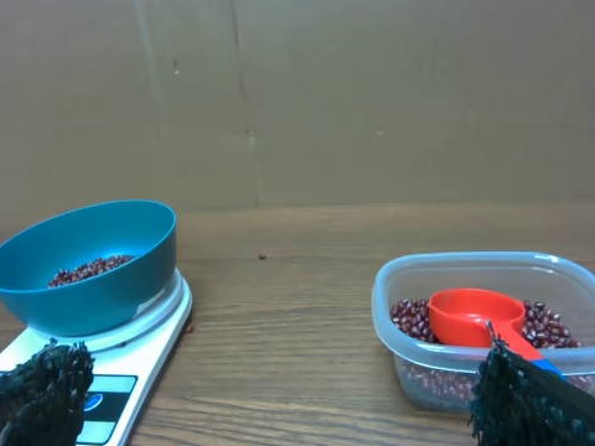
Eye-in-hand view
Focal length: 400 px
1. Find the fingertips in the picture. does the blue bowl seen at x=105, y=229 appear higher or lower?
Higher.
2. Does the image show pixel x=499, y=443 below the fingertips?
Yes.
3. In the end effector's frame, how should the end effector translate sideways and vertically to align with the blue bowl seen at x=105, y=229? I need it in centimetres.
20.4 cm to the left and 12.2 cm down.
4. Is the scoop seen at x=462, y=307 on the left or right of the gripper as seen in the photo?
Right.
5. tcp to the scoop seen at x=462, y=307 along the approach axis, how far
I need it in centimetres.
Around 18.3 cm.
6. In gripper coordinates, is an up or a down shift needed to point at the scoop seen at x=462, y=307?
Down.
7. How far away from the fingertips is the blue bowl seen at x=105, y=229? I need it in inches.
Around 15.9 in.
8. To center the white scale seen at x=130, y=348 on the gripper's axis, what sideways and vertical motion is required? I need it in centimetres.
13.6 cm to the left and 17.1 cm down.
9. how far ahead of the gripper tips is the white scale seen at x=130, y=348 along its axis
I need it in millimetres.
Around 194 mm.
